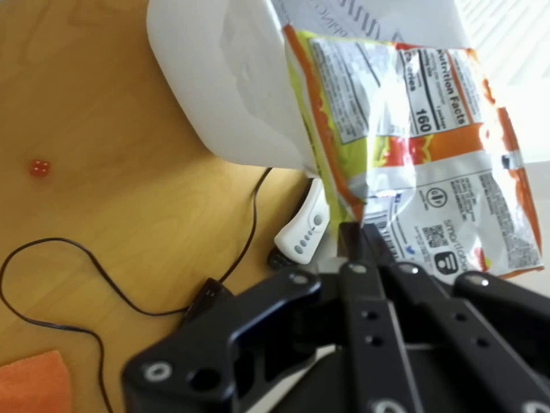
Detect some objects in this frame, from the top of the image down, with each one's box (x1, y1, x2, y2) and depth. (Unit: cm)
- white paper: [220, 0, 469, 173]; 31.0 cm
- red die: [29, 159, 50, 177]; 45.0 cm
- white remote control: [274, 178, 329, 264]; 59.9 cm

